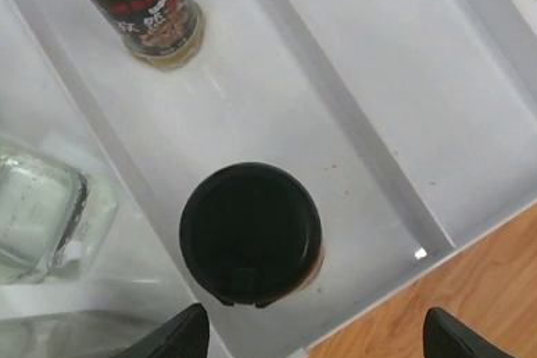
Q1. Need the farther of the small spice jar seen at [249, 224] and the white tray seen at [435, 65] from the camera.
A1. the white tray

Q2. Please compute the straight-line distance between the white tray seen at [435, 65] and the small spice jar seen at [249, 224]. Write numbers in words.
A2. six inches

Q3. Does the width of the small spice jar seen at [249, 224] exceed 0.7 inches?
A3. yes

